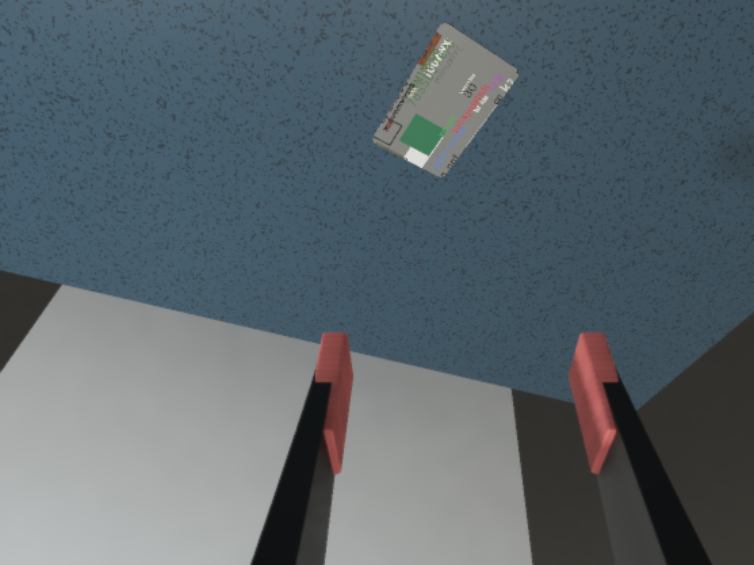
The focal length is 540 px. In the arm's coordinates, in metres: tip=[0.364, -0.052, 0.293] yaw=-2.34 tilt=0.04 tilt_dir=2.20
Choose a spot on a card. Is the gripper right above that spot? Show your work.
Card: at (444, 100)
Spot straight below the gripper: (448, 60)
Offset right in the picture ≈ -0.001 m
Offset up in the picture ≈ -0.025 m
Picture right, in the arm's axes = (cos(yaw), sin(yaw)) = (cos(-2.34), sin(-2.34)) = (-0.696, -0.718)
Picture up, in the arm's axes = (-sin(yaw), cos(yaw)) = (0.718, -0.696)
Move = offset right * picture right + offset up * picture up = -0.001 * (-0.696, -0.718) + (-0.025) * (0.718, -0.696) = (-0.017, 0.018) m
Goal = tip + move = (0.364, -0.052) + (-0.017, 0.018) = (0.347, -0.034) m
Distance to move = sqrt((-0.017)^2 + 0.018^2) = 0.025 m
Lined up (within 0.02 m)? 0.025 >= 0.02, so no
